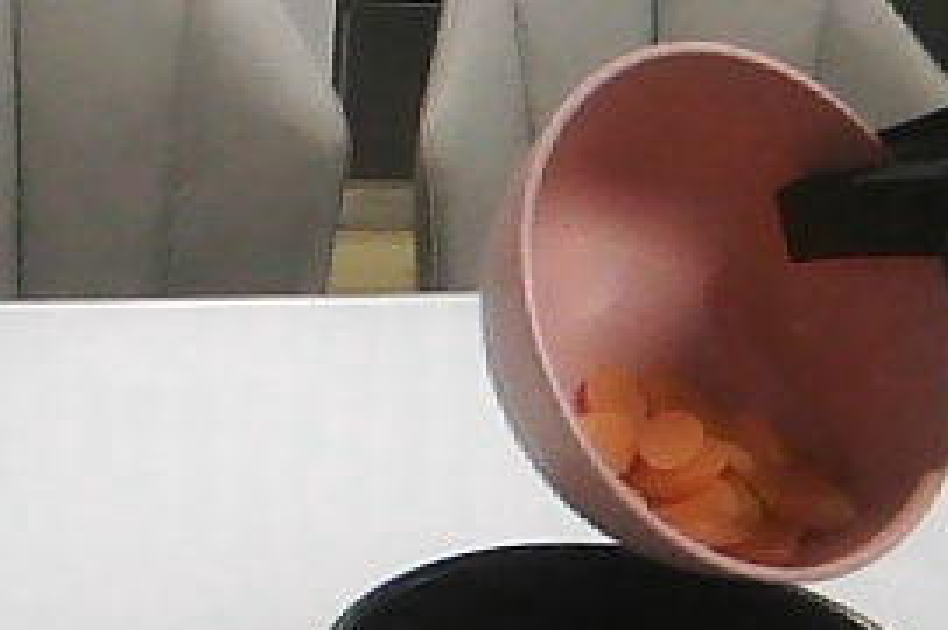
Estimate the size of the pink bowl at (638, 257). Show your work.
Physical size ≈ 13.2 cm
Opposite edges: (592, 77), (839, 572)
Size in pixels = √((839 − 592)² + (572 − 77)²) = 553 px
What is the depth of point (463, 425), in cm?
81.6
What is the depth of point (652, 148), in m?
0.445
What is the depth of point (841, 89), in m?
1.432
